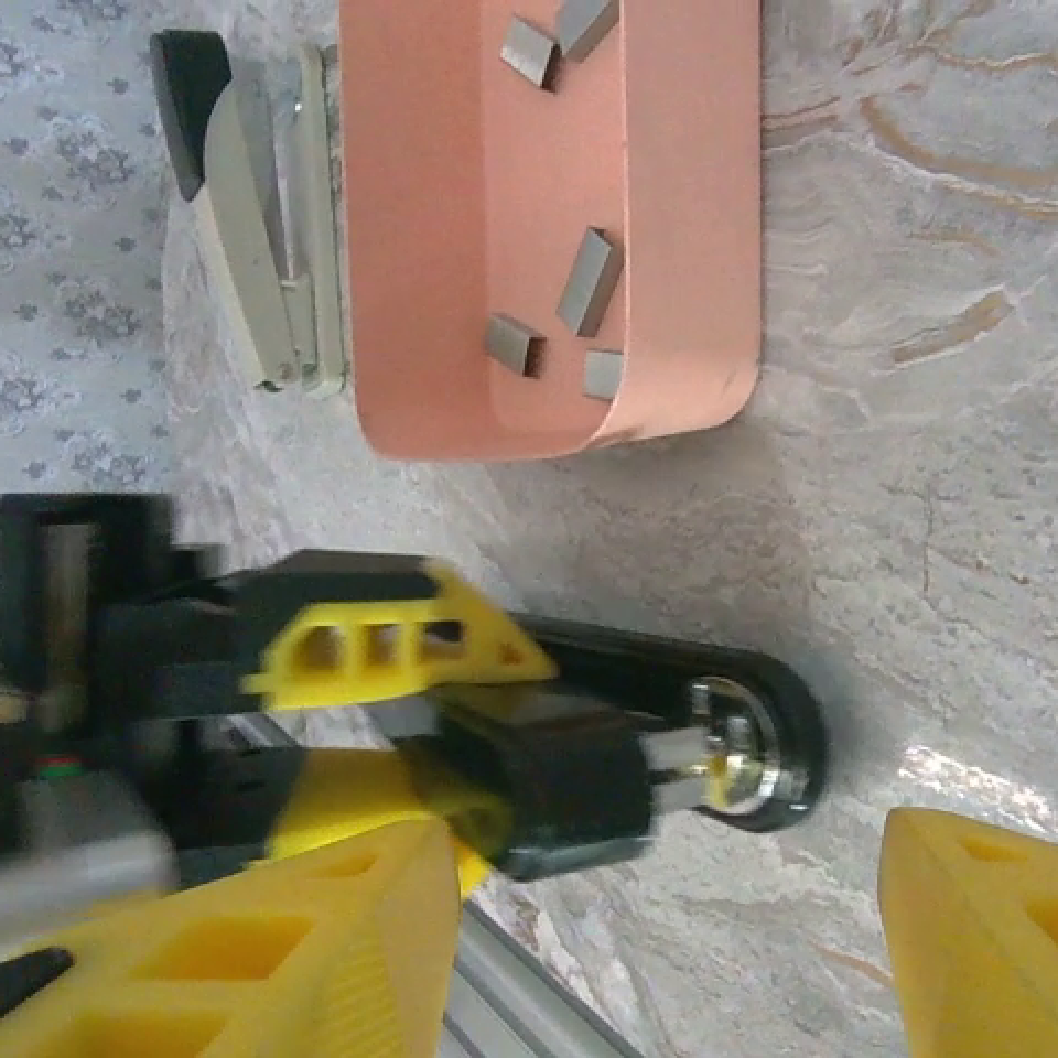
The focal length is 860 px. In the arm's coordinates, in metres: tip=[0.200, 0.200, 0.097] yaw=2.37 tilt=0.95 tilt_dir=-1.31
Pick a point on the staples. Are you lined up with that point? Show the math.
Staples: pixel (589, 281)
Spot straight below the gripper: (1044, 724)
Error right in the picture ≈ -0.112 m
Error up in the picture ≈ 0.098 m
Picture right, in the arm's axes = (cos(yaw), sin(yaw)) = (cos(2.37), sin(2.37)) = (-0.717, 0.697)
Picture up, in the arm's axes = (-sin(yaw), cos(yaw)) = (-0.697, -0.717)
Move = error right × picture right + error up × picture up = -0.112 × (-0.717, 0.697) + 0.098 × (-0.697, -0.717) = (0.012, -0.148) m
Goal = tip + move = (0.200, 0.200) + (0.012, -0.148) = (0.212, 0.052) m
Length of the move = √(0.012² + (-0.148)²) = 0.148 m
Lined up (within 0.02 m)? 0.148 ≥ 0.02, so no
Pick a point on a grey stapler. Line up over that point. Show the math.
Grey stapler: pixel (261, 243)
Spot straight below the gripper: (1044, 724)
Error right in the picture ≈ -0.309 m
Error up in the picture ≈ 0.154 m
Picture right, in the arm's axes = (cos(yaw), sin(yaw)) = (cos(2.37), sin(2.37)) = (-0.717, 0.697)
Picture up, in the arm's axes = (-sin(yaw), cos(yaw)) = (-0.697, -0.717)
Move = error right × picture right + error up × picture up = -0.309 × (-0.717, 0.697) + 0.154 × (-0.697, -0.717) = (0.114, -0.326) m
Goal = tip + move = (0.200, 0.200) + (0.114, -0.326) = (0.314, -0.126) m
Length of the move = √(0.114² + (-0.326)²) = 0.345 m
Lined up before moving (within 0.02 m)? 0.345 ≥ 0.02, so no
